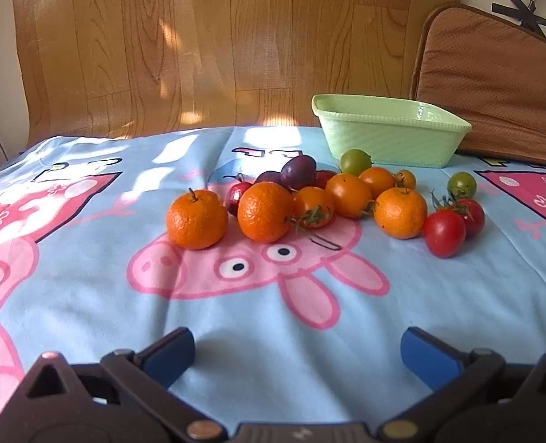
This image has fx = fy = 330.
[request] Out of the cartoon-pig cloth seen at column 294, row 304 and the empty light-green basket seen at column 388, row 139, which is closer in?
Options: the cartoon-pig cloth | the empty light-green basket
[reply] the cartoon-pig cloth
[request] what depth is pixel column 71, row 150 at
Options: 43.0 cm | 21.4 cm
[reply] 43.0 cm
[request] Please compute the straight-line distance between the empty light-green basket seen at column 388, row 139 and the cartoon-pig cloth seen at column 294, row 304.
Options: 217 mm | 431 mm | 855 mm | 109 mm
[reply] 217 mm
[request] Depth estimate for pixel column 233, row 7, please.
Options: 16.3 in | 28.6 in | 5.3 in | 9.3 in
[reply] 16.3 in
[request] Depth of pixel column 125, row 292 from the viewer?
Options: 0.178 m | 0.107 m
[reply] 0.178 m
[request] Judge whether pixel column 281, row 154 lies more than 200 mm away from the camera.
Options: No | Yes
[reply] Yes
